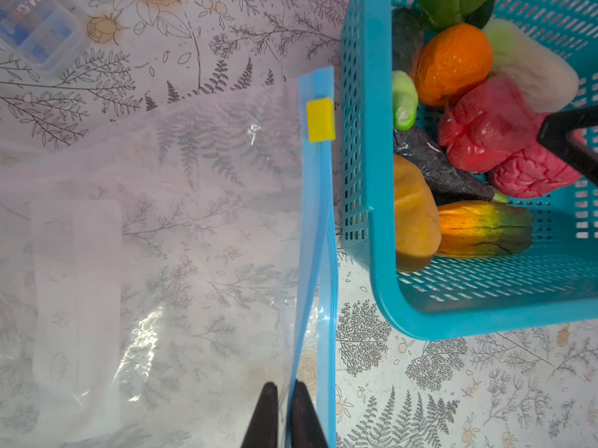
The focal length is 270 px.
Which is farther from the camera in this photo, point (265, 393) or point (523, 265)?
point (523, 265)

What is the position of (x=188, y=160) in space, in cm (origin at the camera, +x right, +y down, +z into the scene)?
(-8.5, -4.5, 20.7)

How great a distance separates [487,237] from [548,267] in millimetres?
74

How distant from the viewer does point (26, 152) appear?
0.572 feet

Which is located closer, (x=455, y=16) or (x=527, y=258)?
(x=455, y=16)

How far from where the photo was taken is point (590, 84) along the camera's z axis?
327 millimetres

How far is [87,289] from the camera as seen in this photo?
180mm

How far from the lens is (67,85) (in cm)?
18.5

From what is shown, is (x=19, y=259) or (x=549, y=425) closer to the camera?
(x=19, y=259)

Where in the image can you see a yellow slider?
(320, 120)

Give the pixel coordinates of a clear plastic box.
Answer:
[30,23]

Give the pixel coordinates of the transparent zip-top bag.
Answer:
(159, 237)

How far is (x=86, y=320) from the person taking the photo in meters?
0.18

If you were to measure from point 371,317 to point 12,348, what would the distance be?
0.27 meters

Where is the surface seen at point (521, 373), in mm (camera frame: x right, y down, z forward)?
(249, 158, 309)

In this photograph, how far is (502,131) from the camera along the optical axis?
21.9 cm

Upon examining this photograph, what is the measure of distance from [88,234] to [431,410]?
1.099 ft

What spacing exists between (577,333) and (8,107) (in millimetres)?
589

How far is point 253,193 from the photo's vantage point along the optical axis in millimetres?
222

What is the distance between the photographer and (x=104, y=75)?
19.3cm
